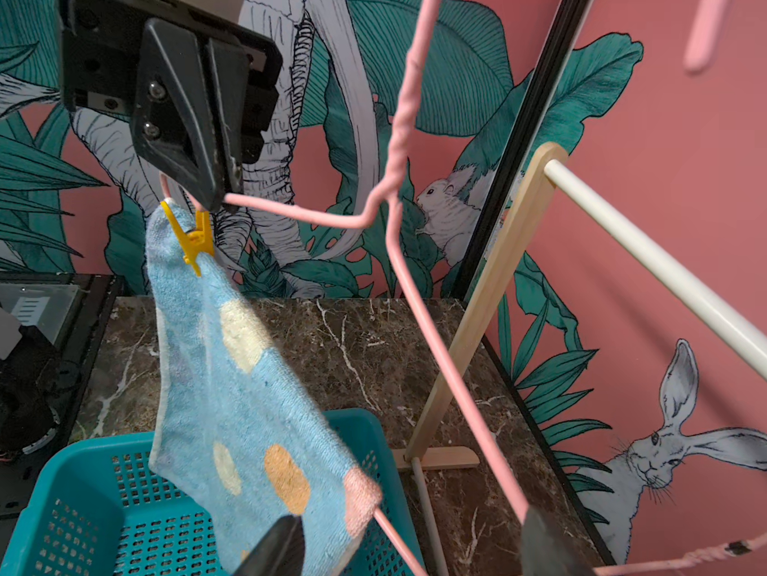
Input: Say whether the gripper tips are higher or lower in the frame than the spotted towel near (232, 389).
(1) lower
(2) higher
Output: (1) lower
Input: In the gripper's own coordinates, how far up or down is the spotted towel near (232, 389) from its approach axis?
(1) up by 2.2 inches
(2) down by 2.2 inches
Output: (2) down by 2.2 inches
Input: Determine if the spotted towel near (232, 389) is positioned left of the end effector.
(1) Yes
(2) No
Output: (1) Yes
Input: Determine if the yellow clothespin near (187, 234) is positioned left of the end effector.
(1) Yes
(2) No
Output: (1) Yes
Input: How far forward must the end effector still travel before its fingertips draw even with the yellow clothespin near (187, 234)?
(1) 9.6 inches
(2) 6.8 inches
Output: (2) 6.8 inches
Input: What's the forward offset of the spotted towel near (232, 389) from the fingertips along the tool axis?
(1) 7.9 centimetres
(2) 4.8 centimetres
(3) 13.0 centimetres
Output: (3) 13.0 centimetres
